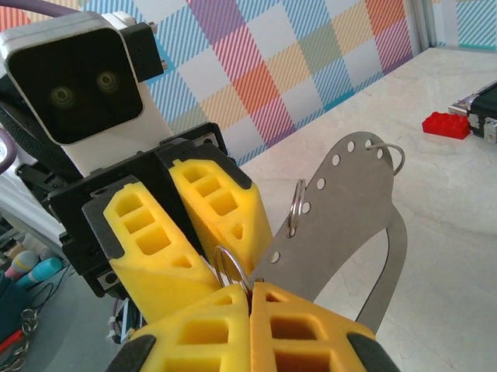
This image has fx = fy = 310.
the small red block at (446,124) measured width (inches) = 1.5
